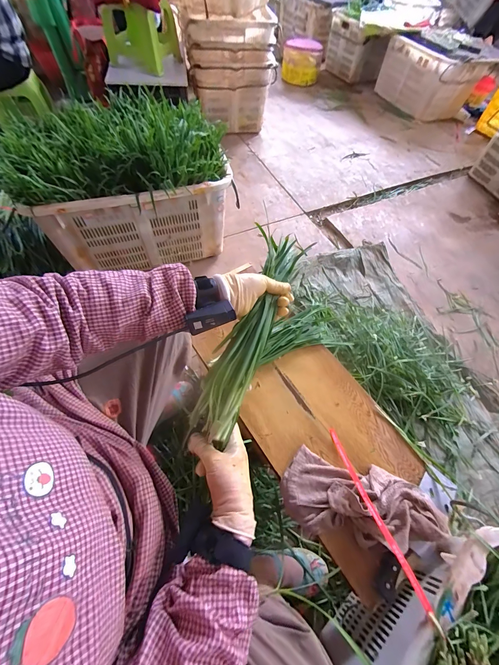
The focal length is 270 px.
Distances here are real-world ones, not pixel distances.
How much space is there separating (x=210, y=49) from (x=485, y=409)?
194.6 cm

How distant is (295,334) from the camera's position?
0.74 meters

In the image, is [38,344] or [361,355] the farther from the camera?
[361,355]

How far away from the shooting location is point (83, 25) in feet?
4.87

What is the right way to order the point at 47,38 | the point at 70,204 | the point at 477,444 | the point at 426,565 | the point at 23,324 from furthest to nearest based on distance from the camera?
1. the point at 47,38
2. the point at 477,444
3. the point at 70,204
4. the point at 426,565
5. the point at 23,324

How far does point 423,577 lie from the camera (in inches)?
20.32

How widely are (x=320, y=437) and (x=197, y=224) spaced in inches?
32.59

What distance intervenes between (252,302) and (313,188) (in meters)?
1.32

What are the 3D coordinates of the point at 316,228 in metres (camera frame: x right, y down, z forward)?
(0.329, -0.510, 1.332)

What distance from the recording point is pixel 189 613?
0.940 ft

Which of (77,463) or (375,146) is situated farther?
(375,146)

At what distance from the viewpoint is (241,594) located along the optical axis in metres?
0.30

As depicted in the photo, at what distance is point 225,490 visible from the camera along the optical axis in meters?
0.36

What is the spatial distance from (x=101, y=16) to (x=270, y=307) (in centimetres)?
188.2

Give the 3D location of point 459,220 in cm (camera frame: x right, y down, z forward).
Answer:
(113.7, -60.6, 146.6)

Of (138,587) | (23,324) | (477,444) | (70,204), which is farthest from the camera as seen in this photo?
(477,444)

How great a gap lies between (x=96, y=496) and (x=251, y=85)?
1.92 m

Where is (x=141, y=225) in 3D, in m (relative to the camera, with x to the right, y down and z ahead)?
(-0.374, -0.371, 0.936)

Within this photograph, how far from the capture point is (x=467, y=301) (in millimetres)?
1183

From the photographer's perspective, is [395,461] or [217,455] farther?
[395,461]

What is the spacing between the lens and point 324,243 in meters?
1.28

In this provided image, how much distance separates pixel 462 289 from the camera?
47.55 inches

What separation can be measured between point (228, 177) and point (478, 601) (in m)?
1.15
